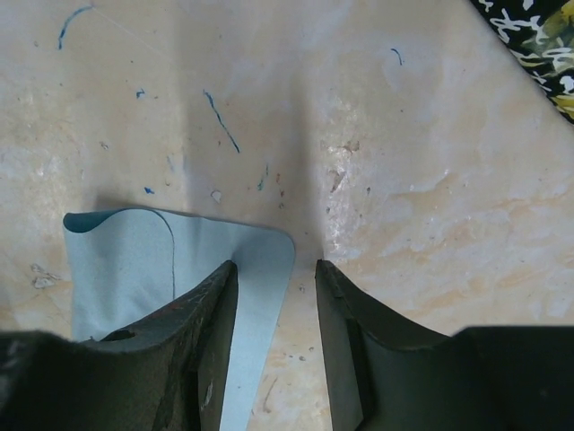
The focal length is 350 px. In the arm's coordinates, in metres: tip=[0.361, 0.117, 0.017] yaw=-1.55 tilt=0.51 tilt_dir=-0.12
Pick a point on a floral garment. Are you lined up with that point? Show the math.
Floral garment: pixel (538, 44)
Where the gripper would land: (277, 262)
Error right in the picture ≈ 0.085 m
Error up in the picture ≈ 0.085 m
Picture right, in the arm's axes = (cos(yaw), sin(yaw)) = (cos(-1.55), sin(-1.55)) = (0.021, -1.000)
Picture up, in the arm's axes = (-sin(yaw), cos(yaw)) = (1.000, 0.021)
Move = error right · picture right + error up · picture up = 0.085 · (0.021, -1.000) + 0.085 · (1.000, 0.021) = (0.087, -0.083) m
Goal = tip + move = (0.361, 0.117) + (0.087, -0.083) = (0.448, 0.034) m
Length of the move = √(0.087² + (-0.083)²) = 0.120 m
Lined up (within 0.02 m)? 0.120 ≥ 0.02, so no
